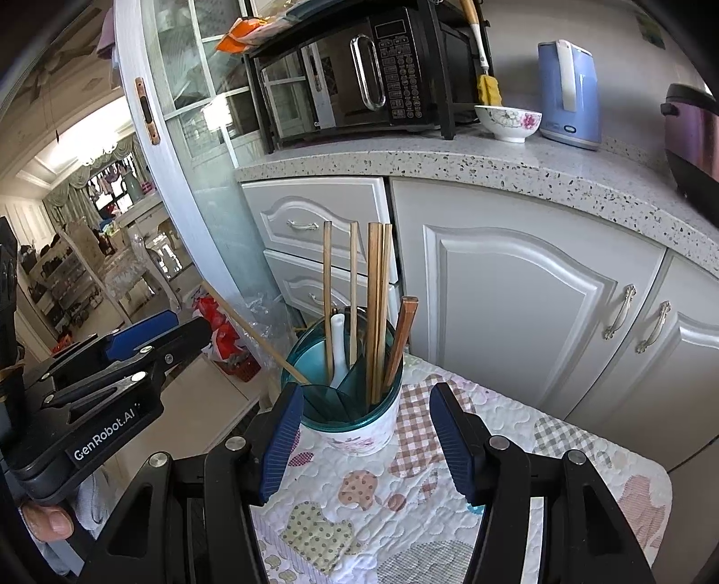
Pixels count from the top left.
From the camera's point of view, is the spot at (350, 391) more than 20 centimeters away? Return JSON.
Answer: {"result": true}
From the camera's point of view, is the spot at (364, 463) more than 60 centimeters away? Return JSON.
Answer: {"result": false}
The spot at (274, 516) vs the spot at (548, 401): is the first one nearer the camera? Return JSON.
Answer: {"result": true}
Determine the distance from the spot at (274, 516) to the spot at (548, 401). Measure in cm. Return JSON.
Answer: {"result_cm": 57.2}
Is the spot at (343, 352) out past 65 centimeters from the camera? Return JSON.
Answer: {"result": false}
